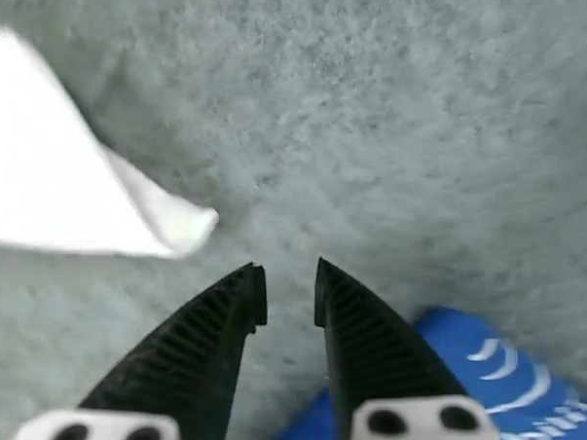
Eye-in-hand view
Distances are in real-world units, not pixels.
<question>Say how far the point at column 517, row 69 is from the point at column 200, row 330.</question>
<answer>Around 13.7 centimeters, point to point.</answer>
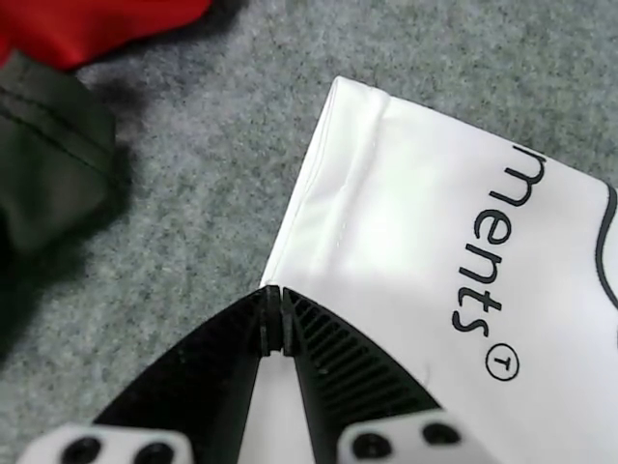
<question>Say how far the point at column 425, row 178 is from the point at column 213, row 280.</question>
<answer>Around 7.8 centimeters, point to point.</answer>
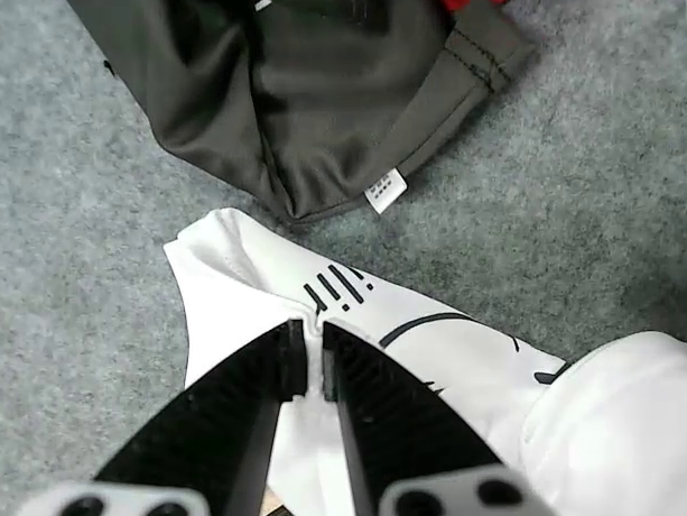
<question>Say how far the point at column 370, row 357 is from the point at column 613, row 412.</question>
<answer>Around 10.4 centimeters, point to point.</answer>
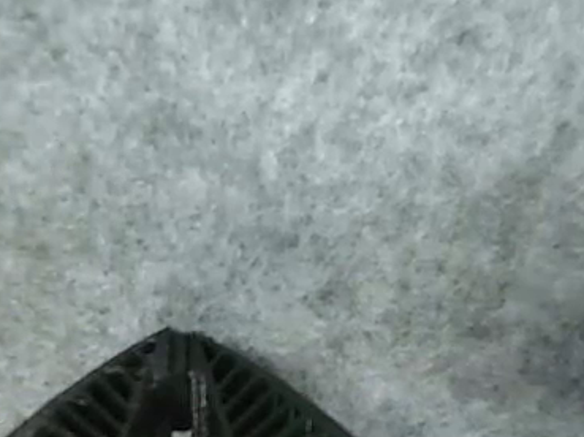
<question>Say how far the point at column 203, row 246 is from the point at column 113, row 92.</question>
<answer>Around 2.7 centimeters, point to point.</answer>
